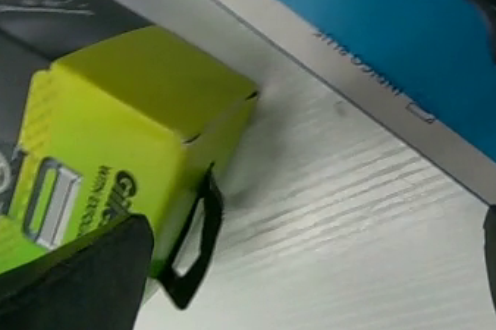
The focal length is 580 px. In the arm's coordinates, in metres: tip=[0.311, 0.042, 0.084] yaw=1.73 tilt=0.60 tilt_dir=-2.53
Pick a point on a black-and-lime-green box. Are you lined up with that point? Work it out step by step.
Black-and-lime-green box: at (34, 115)
Going straight down, the gripper lands at: (372, 147)
Offset right in the picture ≈ -0.088 m
Offset up in the picture ≈ 0.022 m
Picture right, in the arm's axes = (cos(yaw), sin(yaw)) = (cos(1.73), sin(1.73)) = (-0.159, 0.987)
Picture up, in the arm's axes = (-sin(yaw), cos(yaw)) = (-0.987, -0.159)
Move = offset right × picture right + offset up × picture up = -0.088 × (-0.159, 0.987) + 0.022 × (-0.987, -0.159) = (-0.008, -0.090) m
Goal = tip + move = (0.311, 0.042) + (-0.008, -0.090) = (0.303, -0.048) m
Length of the move = √((-0.008)² + (-0.090)²) = 0.090 m
Lined up (within 0.02 m)? 0.090 ≥ 0.02, so no
